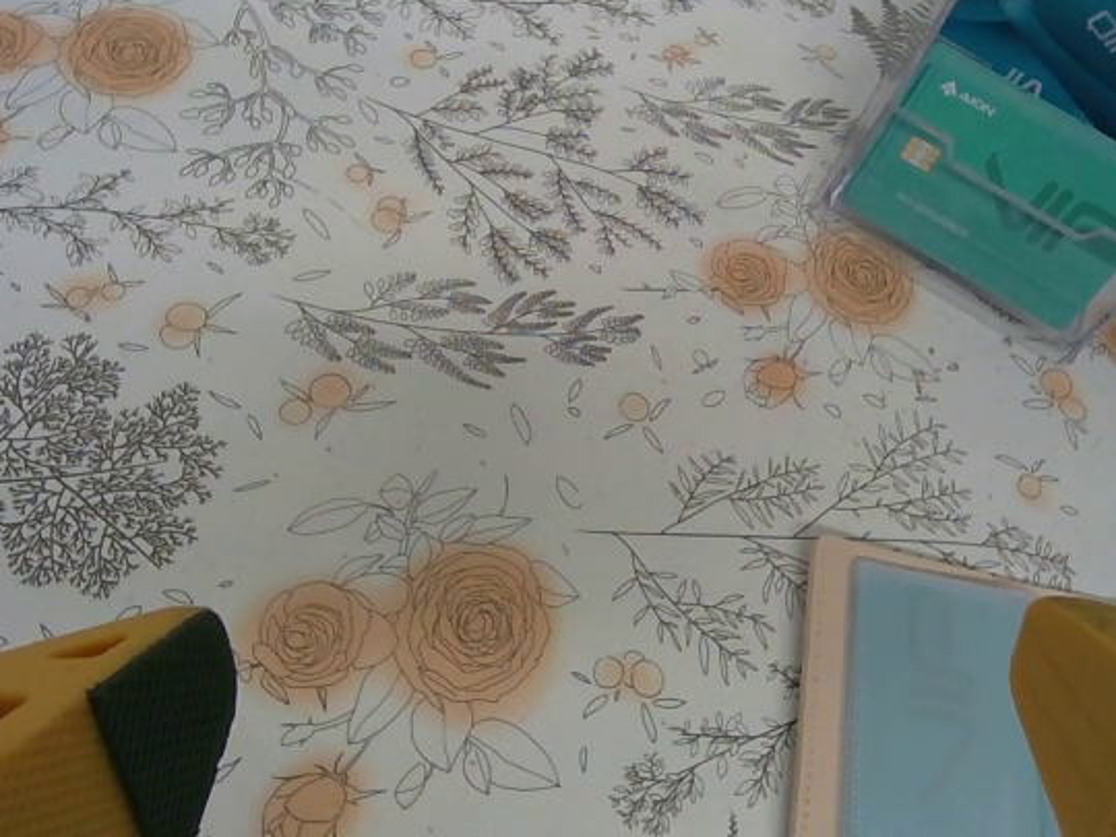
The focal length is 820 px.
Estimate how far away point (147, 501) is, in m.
0.215
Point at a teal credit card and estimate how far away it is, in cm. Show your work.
Position in the image: (995, 184)
Edge pixels: (958, 276), (1060, 113)
Apparent size = sqrt((1060 - 958)^2 + (276 - 113)^2) = 192 px
Physical size ≈ 6.1 cm
Distance = focal length * physical size / apparent size = 820 * 6.1 / 192 = 26.1 cm
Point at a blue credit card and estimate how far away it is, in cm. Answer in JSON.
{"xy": [1092, 9], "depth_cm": 24.4}
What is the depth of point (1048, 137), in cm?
26.0
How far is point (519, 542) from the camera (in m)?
0.227
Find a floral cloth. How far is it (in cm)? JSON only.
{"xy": [412, 329], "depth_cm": 24.8}
